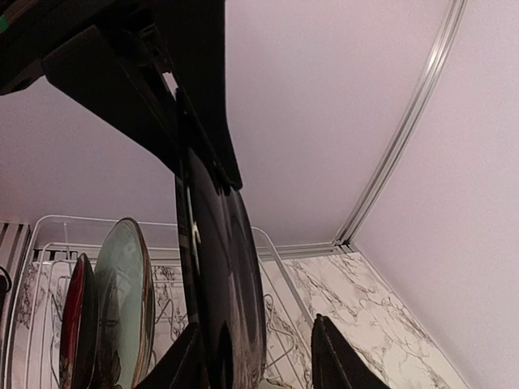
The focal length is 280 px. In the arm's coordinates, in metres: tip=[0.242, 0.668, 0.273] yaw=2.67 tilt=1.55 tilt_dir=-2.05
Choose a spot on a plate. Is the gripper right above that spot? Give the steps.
Plate: pixel (123, 267)
Where the gripper would land: below the picture
Error right in the picture: about -0.086 m
Error up in the picture: about 0.112 m
Picture right, in the arm's axes = (cos(yaw), sin(yaw)) = (cos(2.67), sin(2.67)) = (-0.891, 0.454)
Picture up, in the arm's axes = (-sin(yaw), cos(yaw)) = (-0.454, -0.891)
Move = error right * picture right + error up * picture up = -0.086 * (-0.891, 0.454) + 0.112 * (-0.454, -0.891) = (0.026, -0.139) m
Target = tip + move = (0.242, 0.668) + (0.026, -0.139) = (0.268, 0.529) m
Distance to move = sqrt(0.026^2 + (-0.139)^2) = 0.141 m
Lined up (within 0.02 m)? 0.141 >= 0.02, so no
